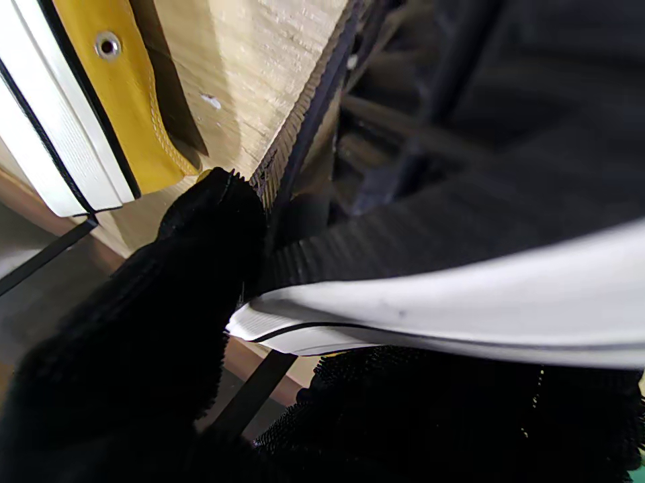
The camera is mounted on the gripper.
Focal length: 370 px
**Report the depth difference of pixel [135, 100] with respect to pixel [37, 86]. I need it in cm. Format: JSON**
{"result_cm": 2}

**Roughly how much farther back than pixel [170, 32] is pixel [3, 213] (cm)? Format: JSON**
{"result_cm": 35}

**Would you say pixel [105, 121] or pixel [1, 160] is farther from the camera? Format: JSON**
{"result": "pixel [1, 160]"}

**Taking depth into account, what's the distance between pixel [170, 32] and pixel [2, 242] (cm)? Format: JSON**
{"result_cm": 48}

